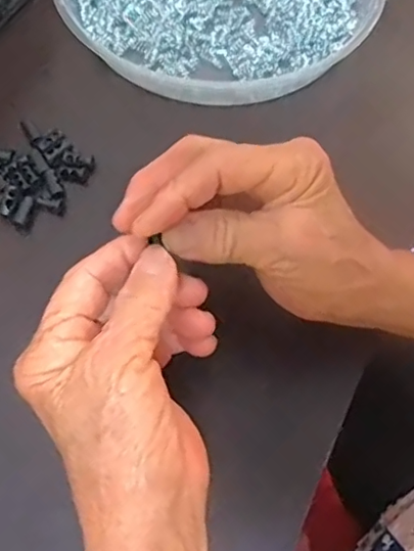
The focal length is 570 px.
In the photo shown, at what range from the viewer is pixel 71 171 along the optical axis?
0.360 metres

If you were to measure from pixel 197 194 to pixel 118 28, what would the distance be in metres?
0.223

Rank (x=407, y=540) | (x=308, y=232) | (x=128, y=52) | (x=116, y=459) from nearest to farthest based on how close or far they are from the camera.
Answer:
(x=116, y=459) < (x=308, y=232) < (x=407, y=540) < (x=128, y=52)

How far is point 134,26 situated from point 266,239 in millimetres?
245

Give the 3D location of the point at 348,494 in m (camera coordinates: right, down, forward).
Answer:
(0.129, 0.198, 0.538)

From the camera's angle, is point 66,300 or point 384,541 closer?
point 66,300

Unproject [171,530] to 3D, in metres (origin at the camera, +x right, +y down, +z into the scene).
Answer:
(-0.013, 0.092, 0.219)

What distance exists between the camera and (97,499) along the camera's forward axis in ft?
0.695

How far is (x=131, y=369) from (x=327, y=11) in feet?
1.053

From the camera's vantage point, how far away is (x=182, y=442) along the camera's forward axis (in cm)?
23.2

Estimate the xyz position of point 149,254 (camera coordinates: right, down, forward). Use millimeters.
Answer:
(-25, -10, 252)

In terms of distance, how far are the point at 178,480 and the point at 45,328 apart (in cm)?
7.9

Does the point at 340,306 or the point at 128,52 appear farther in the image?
the point at 128,52

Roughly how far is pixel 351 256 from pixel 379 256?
18 millimetres

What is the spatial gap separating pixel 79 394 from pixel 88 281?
0.165ft

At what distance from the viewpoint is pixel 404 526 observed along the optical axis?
0.366 m

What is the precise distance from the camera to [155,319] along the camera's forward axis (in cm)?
23.4

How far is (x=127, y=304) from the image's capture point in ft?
0.768

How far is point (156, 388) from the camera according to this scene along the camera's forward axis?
0.226m

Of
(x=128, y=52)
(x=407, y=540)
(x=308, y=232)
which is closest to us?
(x=308, y=232)

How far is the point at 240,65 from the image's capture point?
39.5cm

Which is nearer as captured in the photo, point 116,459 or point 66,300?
point 116,459

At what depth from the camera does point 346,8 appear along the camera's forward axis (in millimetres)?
413
